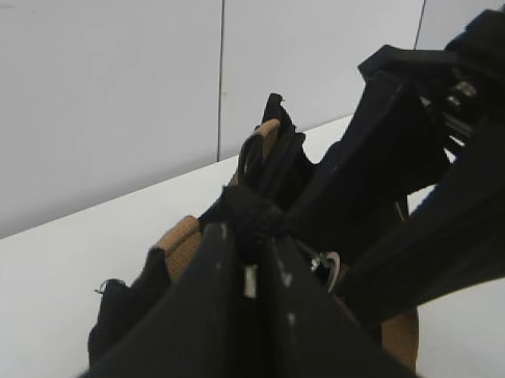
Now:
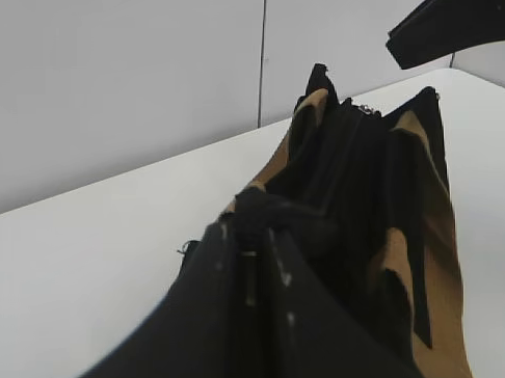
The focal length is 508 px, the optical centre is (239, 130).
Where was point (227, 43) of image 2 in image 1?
[184, 76]
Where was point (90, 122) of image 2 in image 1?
[41, 159]
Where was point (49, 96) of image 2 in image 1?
out of view
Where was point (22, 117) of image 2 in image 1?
out of view
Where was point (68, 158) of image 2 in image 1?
[16, 198]
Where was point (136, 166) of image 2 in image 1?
[90, 204]
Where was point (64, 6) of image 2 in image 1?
[13, 40]
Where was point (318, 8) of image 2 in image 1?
[275, 43]
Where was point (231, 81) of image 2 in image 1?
[189, 115]
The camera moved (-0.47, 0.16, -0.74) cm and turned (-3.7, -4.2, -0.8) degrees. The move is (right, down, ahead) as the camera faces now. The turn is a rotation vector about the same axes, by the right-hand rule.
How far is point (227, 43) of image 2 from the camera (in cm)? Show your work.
Same point in image 1: (184, 76)
Lens distortion: small
Without the rotation = (184, 76) rotated by (3.7, 4.2, 0.8) degrees = (222, 42)
Parallax in x = 222 - 227 = -5 px, too small to triangulate
Depth ≈ 60.1 cm
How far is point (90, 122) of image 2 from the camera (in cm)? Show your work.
Same point in image 1: (41, 159)
Lens distortion: small
Without the rotation = (41, 159) rotated by (3.7, 4.2, 0.8) degrees = (83, 123)
Parallax in x = 83 - 90 = -7 px, too small to triangulate
Depth ≈ 54.5 cm
